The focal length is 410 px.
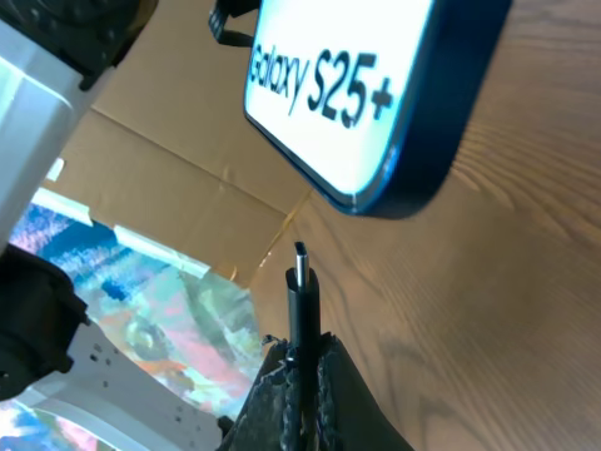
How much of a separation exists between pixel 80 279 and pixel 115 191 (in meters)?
0.235

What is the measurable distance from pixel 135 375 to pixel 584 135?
1.625 ft

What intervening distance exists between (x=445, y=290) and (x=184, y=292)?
0.710 metres

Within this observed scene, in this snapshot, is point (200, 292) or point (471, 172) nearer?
point (471, 172)

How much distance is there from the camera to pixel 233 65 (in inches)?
32.33

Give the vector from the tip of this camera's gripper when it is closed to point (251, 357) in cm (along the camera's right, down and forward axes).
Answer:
(-13.2, 32.2, 100.0)

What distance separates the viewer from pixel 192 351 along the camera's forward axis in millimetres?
1050

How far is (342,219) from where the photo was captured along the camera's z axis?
741 millimetres

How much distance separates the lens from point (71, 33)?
0.613ft

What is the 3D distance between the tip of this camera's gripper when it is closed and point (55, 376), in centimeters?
30.6

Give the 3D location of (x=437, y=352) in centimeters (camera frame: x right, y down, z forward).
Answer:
(14.6, 13.5, 43.3)

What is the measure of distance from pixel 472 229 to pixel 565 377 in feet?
0.620

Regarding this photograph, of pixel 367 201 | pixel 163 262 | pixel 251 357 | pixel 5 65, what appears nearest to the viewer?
pixel 367 201

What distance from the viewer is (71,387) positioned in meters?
0.324

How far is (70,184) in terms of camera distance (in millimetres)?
849

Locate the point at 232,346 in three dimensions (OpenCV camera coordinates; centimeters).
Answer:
(-18.0, 31.9, 107.3)

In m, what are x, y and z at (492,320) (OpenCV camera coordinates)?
(0.187, 0.092, 0.396)

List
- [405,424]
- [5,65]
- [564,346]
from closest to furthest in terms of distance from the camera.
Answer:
1. [5,65]
2. [564,346]
3. [405,424]

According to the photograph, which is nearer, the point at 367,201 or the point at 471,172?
the point at 367,201

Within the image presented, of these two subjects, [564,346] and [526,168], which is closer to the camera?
[564,346]

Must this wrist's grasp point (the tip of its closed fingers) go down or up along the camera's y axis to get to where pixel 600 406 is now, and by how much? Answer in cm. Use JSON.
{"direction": "down", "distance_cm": 9.6}

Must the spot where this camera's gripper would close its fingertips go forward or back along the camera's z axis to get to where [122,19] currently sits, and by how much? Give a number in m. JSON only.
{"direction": "forward", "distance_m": 0.099}

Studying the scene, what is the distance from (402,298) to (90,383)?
357 millimetres

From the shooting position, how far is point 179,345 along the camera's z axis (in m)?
1.038

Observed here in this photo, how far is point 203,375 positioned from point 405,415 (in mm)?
770

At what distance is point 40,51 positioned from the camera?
0.190 metres

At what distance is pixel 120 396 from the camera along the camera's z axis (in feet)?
1.182
